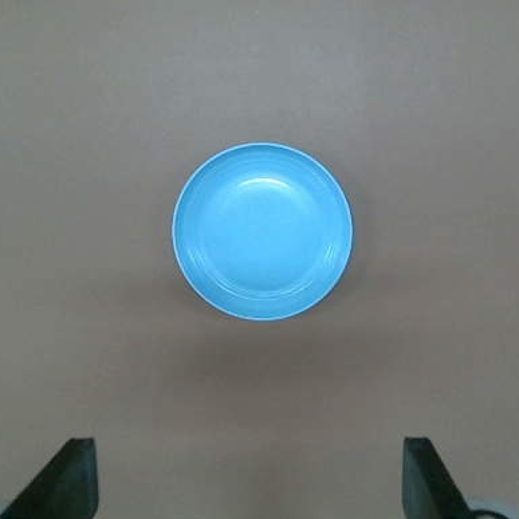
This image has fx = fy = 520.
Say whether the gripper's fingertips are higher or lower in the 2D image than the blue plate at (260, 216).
lower
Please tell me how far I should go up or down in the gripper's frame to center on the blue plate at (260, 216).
up by 65 mm
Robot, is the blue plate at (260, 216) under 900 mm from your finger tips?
yep
